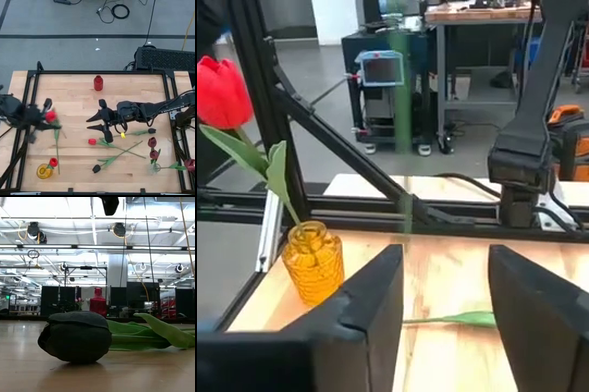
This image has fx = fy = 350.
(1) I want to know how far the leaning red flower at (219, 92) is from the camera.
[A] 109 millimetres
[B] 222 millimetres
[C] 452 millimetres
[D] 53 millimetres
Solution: [B]
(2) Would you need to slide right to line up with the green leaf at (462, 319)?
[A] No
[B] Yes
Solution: [B]
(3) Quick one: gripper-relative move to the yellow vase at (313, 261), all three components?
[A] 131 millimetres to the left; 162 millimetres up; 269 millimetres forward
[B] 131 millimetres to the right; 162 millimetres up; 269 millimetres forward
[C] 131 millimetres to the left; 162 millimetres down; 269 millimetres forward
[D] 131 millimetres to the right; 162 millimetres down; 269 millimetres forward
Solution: [C]
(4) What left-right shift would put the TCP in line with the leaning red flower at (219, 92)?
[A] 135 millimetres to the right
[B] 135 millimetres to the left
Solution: [B]
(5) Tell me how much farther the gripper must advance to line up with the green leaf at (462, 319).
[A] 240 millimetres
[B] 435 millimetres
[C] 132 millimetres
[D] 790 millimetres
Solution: [A]
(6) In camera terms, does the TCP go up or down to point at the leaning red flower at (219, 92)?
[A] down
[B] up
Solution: [B]
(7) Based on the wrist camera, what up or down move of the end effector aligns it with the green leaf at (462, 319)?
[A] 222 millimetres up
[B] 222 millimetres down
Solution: [B]
